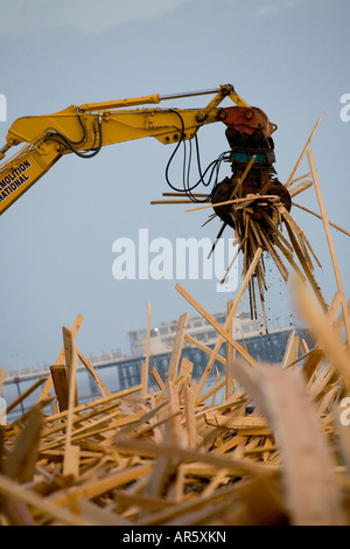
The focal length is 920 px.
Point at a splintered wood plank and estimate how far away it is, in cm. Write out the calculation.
Location: (296, 444)
Edges: (266, 366), (328, 525)
Size in pixels = √((328 - 266)² + (525 - 366)²) = 171 px
True size ≈ 55.0 cm
Depth = focal length · true size / size in pixels = 920 · 55.0 / 171 = 295.9 cm
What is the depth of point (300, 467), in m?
2.926
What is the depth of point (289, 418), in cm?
300.2
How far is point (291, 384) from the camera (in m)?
3.089
